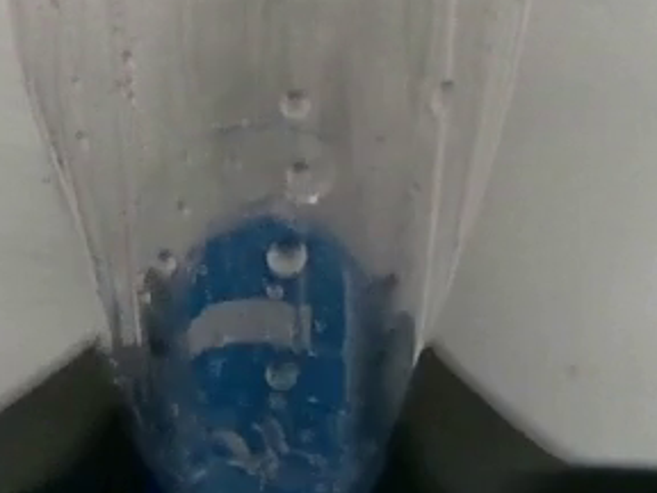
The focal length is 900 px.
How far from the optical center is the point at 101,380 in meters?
0.098

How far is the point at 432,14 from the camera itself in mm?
150

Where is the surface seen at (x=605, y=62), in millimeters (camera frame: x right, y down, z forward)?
(52, -35, 168)

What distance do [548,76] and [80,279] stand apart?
104mm

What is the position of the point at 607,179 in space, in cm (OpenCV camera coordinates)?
(5.6, -1.4, 17.9)

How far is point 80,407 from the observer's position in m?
0.090

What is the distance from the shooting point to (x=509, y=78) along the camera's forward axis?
0.555 feet

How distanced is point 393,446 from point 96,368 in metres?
0.037

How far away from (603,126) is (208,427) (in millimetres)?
111

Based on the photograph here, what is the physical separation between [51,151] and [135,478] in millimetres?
105

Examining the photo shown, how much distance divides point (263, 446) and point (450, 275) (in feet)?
0.329

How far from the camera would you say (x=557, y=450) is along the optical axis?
21.1cm

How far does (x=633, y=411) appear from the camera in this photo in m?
0.206

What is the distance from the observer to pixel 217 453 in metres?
0.095

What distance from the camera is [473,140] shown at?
174mm

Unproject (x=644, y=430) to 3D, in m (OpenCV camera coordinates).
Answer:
(0.073, 0.042, 0.209)

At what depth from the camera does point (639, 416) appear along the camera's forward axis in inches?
8.14

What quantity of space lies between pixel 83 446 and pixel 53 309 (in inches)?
4.71

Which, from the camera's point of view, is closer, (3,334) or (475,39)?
(475,39)
